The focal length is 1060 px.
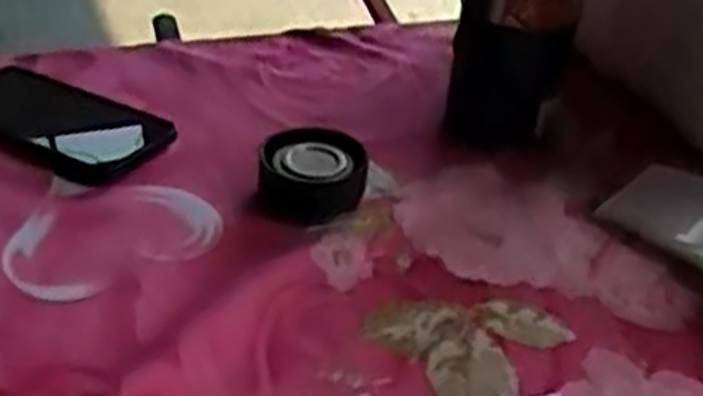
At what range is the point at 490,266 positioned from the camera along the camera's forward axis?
0.624m

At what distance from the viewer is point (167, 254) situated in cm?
59.0

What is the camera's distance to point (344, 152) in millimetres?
644

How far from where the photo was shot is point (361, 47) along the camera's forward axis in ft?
2.661

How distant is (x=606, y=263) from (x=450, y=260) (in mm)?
91

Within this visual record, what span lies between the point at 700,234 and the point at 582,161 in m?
0.097

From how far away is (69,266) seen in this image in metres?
0.579

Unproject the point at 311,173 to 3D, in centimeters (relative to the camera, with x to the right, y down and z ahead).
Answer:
(-2.4, -1.5, 63.7)

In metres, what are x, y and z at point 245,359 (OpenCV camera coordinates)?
(-0.053, 0.080, 0.527)

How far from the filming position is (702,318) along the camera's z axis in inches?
23.71

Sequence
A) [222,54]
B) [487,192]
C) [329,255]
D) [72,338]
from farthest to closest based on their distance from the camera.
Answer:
[222,54] > [487,192] > [329,255] > [72,338]

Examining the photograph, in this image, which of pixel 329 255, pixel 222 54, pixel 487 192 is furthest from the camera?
pixel 222 54

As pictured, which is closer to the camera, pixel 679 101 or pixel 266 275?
pixel 266 275

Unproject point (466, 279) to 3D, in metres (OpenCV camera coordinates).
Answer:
(0.065, 0.046, 0.608)

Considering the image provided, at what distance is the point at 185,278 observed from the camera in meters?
0.570

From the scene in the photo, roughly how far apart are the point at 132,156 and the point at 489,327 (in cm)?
24.6

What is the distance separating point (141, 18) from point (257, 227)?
1276 mm

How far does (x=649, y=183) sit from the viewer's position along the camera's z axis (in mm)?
680

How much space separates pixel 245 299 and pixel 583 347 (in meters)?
0.184

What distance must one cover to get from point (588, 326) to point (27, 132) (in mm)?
350

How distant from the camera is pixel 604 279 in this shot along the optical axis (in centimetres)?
62.0

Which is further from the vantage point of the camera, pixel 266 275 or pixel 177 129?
pixel 177 129

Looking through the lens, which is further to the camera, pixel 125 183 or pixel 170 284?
pixel 125 183
